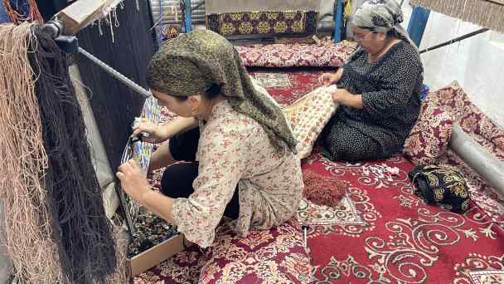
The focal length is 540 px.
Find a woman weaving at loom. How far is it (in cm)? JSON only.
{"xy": [218, 145], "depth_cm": 213.3}
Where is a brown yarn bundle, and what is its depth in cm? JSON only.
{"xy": [322, 188], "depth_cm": 332.4}
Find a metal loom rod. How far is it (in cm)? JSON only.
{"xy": [115, 74], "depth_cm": 205.6}
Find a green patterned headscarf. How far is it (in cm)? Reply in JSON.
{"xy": [220, 70], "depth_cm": 207.6}
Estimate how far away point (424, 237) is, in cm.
303.2
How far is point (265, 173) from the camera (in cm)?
244.3
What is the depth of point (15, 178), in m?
1.840
